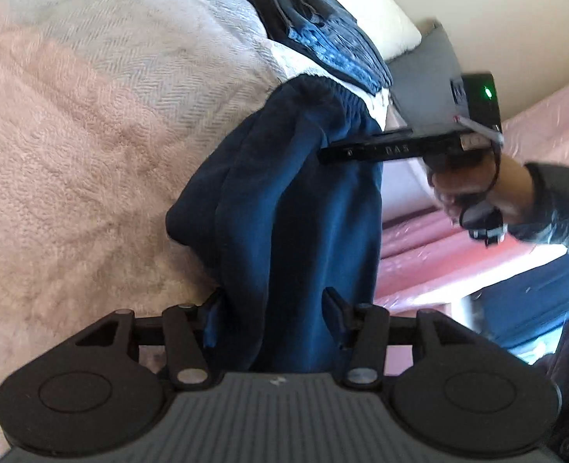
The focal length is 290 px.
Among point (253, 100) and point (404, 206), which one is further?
point (404, 206)

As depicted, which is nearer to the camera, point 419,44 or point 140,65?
point 140,65

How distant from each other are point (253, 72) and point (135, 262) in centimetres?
25.6

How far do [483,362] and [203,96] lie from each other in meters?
0.266

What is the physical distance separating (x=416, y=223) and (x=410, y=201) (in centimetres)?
10.3

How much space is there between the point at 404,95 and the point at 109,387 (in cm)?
108.2

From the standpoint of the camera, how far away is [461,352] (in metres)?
0.062

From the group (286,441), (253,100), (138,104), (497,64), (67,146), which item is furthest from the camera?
(497,64)

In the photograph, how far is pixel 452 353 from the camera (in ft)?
0.203

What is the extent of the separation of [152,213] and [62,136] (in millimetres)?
84

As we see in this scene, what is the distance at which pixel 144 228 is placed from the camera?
0.162 metres

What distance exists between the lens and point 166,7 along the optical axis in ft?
0.772

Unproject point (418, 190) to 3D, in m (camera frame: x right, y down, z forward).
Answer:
(0.425, -0.129, 0.840)

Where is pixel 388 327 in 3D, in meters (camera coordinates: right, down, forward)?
(0.033, 0.030, 0.084)

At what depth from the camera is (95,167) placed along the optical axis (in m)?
0.149

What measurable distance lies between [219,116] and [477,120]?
23.5cm

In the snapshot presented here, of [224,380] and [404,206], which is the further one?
[404,206]

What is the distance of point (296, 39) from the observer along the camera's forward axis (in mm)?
394

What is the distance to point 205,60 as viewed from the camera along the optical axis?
0.820 feet

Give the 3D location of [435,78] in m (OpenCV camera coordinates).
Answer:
(0.548, -0.552, 0.828)

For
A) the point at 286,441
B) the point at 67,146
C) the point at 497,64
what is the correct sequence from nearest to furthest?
the point at 286,441, the point at 67,146, the point at 497,64

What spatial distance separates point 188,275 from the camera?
172 millimetres

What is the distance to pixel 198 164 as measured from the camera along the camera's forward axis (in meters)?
0.207
